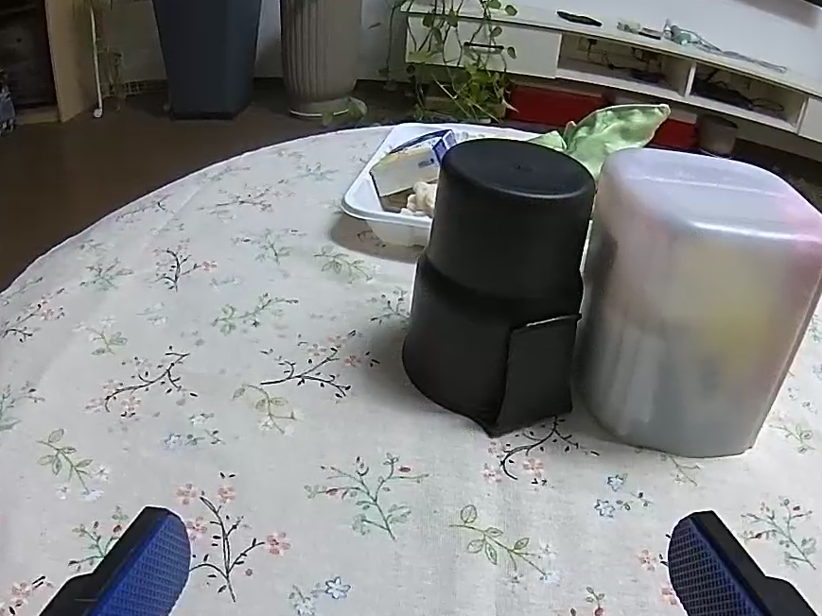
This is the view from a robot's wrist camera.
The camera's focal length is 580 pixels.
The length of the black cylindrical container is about 13.5 centimeters.
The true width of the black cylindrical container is 7.5 centimeters.
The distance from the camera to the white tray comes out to 39.2 centimeters.
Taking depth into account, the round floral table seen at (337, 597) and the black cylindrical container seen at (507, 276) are 14.5 centimeters apart.
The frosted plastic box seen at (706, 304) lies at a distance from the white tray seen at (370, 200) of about 24.6 centimeters.
